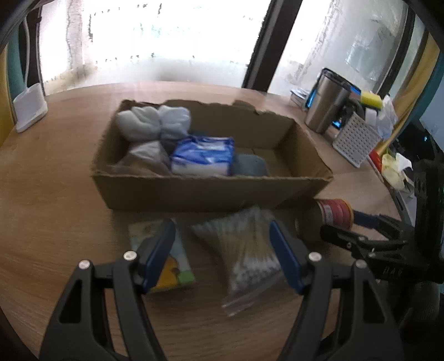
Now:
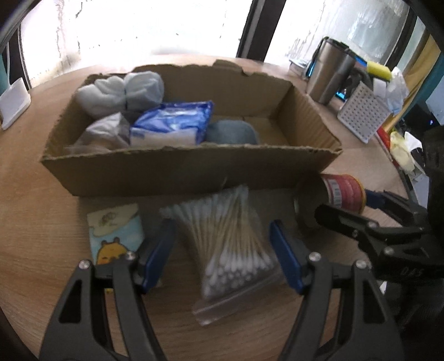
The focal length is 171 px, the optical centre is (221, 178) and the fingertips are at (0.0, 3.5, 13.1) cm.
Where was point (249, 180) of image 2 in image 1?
[260, 202]
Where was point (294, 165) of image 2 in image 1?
[296, 191]
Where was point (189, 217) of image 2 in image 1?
[217, 231]
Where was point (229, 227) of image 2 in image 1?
[248, 238]
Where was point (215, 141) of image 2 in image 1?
[240, 172]
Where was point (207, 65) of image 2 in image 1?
[227, 104]
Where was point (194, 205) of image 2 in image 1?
[221, 222]
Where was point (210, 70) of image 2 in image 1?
[230, 109]
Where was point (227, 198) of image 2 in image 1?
[245, 216]
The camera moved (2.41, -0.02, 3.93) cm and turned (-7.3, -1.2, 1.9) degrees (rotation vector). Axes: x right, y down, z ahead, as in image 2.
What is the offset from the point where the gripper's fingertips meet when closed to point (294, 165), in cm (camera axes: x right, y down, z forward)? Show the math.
Match in image 1: (296, 191)
Lens distortion: small
Without the rotation = (296, 191) rotated by (7.3, 1.2, -1.9) degrees = (300, 167)
Parallax in x = 300 - 294 = 6 px, too small to triangulate
Depth ≈ 12.8 cm
Right of the camera ≈ 5.9 cm
Down from the camera ≈ -1.1 cm
Offset = (right, down, depth) - fingertips = (5.9, -1.1, 12.8) - (0.0, 3.5, 13.1) = (5.9, -4.6, -0.3) cm
Between the fingers? no
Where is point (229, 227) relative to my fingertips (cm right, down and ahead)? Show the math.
Match in image 1: (248, 238)
Lens distortion: too large to triangulate
Depth ≈ 11.7 cm
Right of the camera = (x - centre x) × depth / focal length = (229 - 221) × 11.7 / 171 = 0.5 cm
Down from the camera = (y - centre y) × depth / focal length = (227 - 178) × 11.7 / 171 = 3.4 cm
Offset = (right, down, depth) - fingertips = (0.5, 3.4, 11.7) - (0.0, 3.5, 13.1) = (0.5, -0.1, -1.4) cm
Between the fingers? yes
